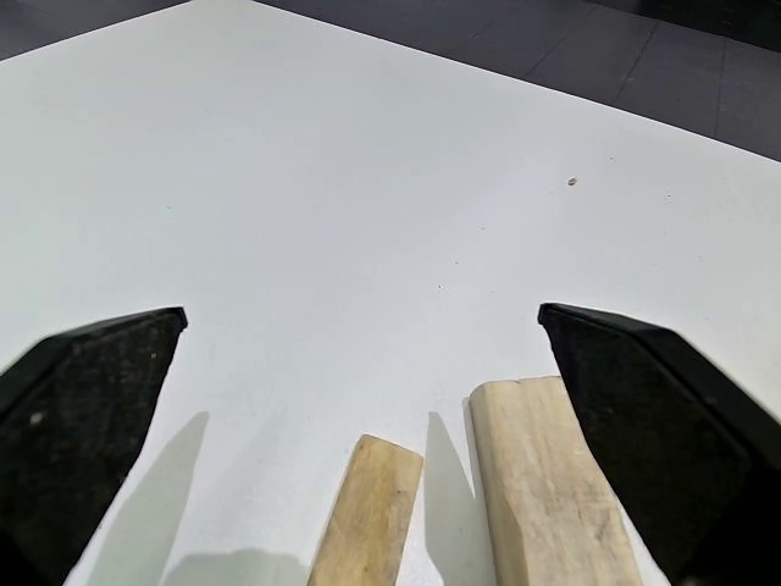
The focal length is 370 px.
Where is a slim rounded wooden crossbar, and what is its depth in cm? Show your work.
Location: (366, 513)
Opposite edges: (332, 508), (408, 530)
Apparent span = √((408 - 332)² + (530 - 508)²) = 79 px
True span ≈ 2.6 cm
Depth = focal length · true span / apparent span = 370 · 2.6 / 79 = 12.2 cm
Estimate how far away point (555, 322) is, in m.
0.09
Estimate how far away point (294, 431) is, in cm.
14.7
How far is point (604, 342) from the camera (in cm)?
7.2
